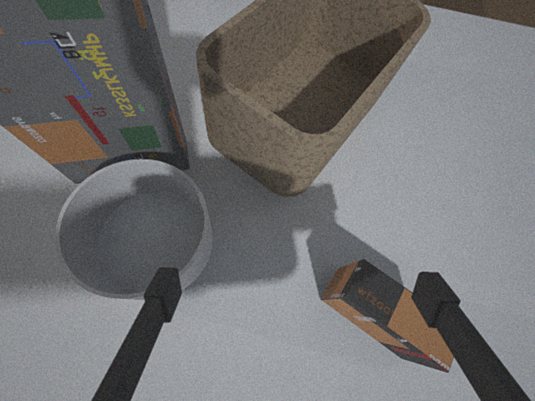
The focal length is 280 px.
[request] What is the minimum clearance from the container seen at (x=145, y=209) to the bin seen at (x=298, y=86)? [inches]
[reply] 1.5 inches
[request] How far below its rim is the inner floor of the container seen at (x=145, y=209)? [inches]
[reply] 1.5 inches
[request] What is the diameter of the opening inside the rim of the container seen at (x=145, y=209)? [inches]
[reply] 2.6 inches
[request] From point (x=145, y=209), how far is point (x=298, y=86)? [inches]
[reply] 5.8 inches
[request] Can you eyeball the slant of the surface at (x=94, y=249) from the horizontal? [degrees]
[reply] 87 degrees
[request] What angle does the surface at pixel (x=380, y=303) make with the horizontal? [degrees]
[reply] 0 degrees
